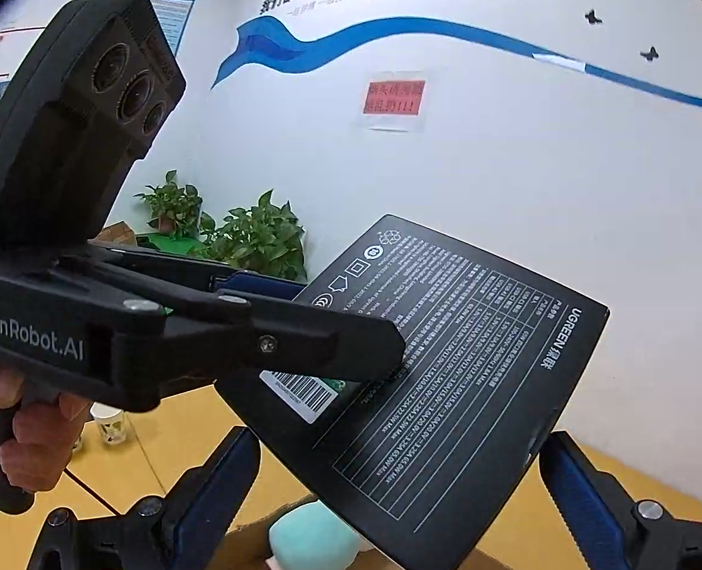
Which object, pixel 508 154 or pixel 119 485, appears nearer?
pixel 119 485

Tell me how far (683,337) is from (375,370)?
876 millimetres

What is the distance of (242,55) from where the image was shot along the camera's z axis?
170.8 cm

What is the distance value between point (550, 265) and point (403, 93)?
0.696 metres

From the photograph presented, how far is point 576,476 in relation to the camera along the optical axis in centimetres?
7.6

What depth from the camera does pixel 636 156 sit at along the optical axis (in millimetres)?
620

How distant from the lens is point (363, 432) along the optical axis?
0.102 m

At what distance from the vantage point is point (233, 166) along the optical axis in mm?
1765

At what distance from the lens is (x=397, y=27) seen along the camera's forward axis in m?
1.041

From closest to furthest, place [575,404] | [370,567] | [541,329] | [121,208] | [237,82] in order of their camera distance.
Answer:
[541,329] → [370,567] → [575,404] → [237,82] → [121,208]

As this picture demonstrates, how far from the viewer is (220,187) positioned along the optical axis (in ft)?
6.152

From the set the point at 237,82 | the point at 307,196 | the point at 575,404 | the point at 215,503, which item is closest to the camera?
the point at 215,503

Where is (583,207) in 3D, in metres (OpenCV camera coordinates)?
(0.542, -0.200, 0.728)

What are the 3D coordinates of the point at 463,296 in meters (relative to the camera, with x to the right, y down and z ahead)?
(0.040, 0.004, 0.126)

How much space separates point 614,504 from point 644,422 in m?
0.904

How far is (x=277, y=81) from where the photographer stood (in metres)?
1.485

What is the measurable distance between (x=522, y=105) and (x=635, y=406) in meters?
0.827

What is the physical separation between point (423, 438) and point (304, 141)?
143.2cm

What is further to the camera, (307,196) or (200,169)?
(200,169)

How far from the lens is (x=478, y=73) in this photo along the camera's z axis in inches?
34.49

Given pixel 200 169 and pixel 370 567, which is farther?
pixel 200 169

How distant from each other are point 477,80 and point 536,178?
0.344 m

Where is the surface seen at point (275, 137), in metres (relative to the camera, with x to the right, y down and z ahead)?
(-0.346, -0.653, 1.503)
